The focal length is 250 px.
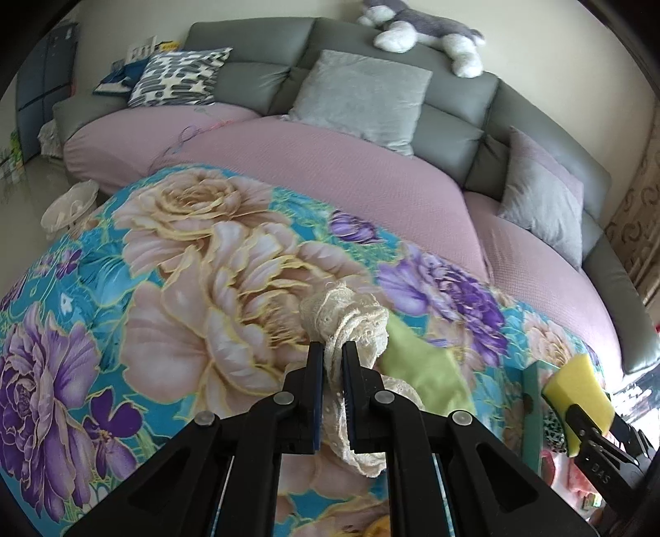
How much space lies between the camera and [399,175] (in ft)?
1.669

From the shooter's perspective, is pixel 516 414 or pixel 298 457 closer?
pixel 298 457

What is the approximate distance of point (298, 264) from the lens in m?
0.264

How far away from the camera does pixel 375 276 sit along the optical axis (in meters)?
0.284

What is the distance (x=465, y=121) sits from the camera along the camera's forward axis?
687 mm

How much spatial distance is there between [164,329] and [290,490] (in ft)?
0.523

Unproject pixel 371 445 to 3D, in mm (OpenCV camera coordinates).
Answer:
(12, 46, 62)

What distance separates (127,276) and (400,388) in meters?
0.251

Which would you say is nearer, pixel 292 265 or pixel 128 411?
pixel 128 411

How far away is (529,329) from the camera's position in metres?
0.297

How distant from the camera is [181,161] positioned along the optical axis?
40.0 cm

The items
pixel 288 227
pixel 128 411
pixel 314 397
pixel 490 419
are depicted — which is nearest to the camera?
pixel 314 397

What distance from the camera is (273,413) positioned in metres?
0.067

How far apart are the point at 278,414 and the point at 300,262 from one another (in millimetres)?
209

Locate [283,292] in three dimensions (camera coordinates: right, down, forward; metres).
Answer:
(-0.042, 0.007, 0.236)

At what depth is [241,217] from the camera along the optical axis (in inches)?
11.34

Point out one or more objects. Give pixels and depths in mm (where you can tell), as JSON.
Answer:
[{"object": "flowery blanket", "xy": [123, 289], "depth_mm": 182}, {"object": "cream lace cloth", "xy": [350, 318]}, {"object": "green cloth", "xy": [425, 368], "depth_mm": 197}]

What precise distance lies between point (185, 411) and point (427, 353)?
20.4cm
